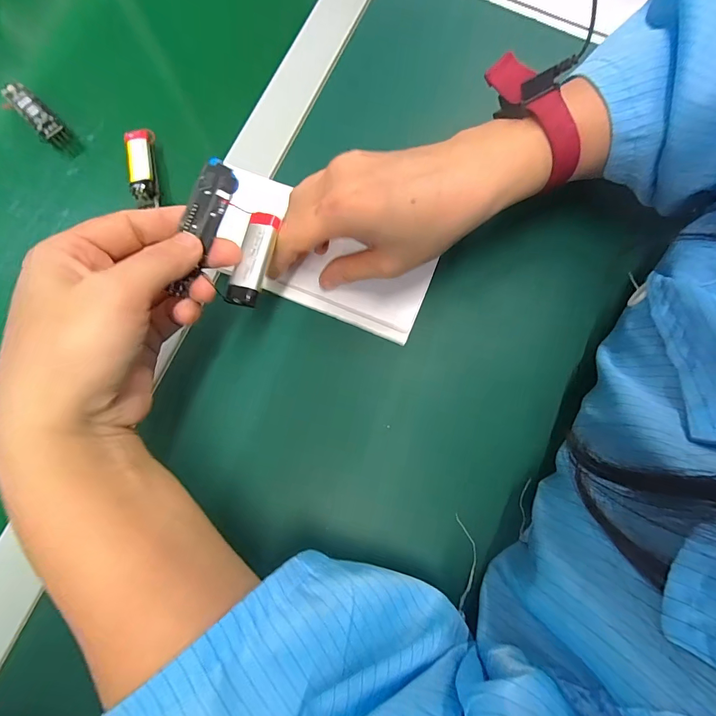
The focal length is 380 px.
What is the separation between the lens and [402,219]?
19.3cm

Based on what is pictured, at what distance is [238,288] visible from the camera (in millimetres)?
197

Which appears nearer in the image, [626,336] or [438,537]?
[626,336]

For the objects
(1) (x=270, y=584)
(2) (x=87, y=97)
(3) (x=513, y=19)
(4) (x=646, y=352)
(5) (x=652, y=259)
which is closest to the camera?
(1) (x=270, y=584)

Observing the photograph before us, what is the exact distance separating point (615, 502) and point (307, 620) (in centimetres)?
13.7

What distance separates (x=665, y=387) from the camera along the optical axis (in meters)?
0.178

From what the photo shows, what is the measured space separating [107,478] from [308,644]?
0.106 metres

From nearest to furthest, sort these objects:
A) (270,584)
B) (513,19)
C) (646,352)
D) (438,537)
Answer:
(270,584)
(646,352)
(438,537)
(513,19)

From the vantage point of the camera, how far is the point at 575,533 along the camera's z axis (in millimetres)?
168

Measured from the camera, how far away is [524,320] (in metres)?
0.266

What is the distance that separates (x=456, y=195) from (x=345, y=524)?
0.200m

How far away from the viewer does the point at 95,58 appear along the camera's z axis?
2.115ft

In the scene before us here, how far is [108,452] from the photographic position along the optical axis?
0.152 m

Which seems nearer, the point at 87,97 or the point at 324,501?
the point at 324,501

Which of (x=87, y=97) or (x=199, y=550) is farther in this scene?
(x=87, y=97)

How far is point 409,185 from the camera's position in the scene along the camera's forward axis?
190 millimetres

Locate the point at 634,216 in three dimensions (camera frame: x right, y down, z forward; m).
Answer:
(0.194, -0.099, 0.265)

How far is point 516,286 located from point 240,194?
8.42 inches

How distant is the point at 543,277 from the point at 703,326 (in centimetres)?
11.4

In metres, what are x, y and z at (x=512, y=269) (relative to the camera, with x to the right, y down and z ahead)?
(0.110, -0.063, 0.268)

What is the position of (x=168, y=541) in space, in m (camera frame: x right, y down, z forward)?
(-0.077, 0.075, 0.153)

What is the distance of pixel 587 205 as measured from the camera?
0.265 metres

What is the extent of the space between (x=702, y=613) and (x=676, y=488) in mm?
37
